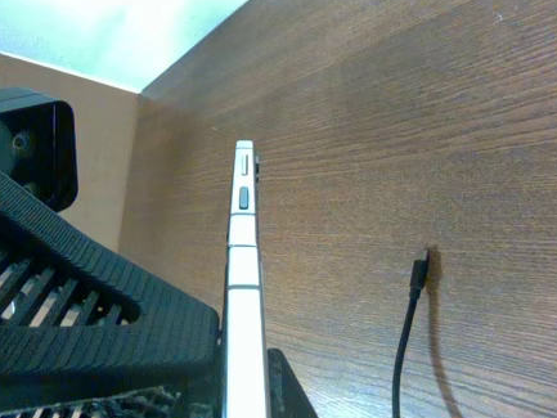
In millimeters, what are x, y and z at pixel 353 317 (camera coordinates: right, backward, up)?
(56, -319, -82)

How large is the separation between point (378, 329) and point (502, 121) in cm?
15.7

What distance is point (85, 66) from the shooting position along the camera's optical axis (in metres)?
0.804

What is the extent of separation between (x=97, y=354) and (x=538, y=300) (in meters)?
0.229

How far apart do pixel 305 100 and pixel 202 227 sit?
9.06 inches

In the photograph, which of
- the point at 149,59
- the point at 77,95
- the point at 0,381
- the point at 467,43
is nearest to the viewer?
the point at 0,381

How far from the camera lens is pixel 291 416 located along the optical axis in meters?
0.062

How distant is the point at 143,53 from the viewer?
0.731 meters

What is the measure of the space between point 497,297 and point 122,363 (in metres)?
0.230

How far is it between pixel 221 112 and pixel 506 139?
15.24 inches

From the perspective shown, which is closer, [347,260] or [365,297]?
[365,297]

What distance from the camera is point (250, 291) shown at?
8.0cm

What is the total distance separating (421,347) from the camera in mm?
270

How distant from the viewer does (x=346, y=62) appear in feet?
1.225

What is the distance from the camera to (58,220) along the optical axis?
8.2 cm

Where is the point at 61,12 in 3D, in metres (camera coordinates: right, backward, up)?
(-0.334, -0.621, 0.302)

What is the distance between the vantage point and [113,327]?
0.066 m

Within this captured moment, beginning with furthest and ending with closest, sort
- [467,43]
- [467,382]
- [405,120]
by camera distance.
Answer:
[405,120]
[467,43]
[467,382]

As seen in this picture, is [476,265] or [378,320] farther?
[378,320]

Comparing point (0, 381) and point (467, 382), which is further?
point (467, 382)

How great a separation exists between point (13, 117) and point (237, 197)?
0.083 m

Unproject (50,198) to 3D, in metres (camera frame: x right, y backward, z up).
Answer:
(-0.088, -0.156, 0.004)

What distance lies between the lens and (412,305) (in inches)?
10.85
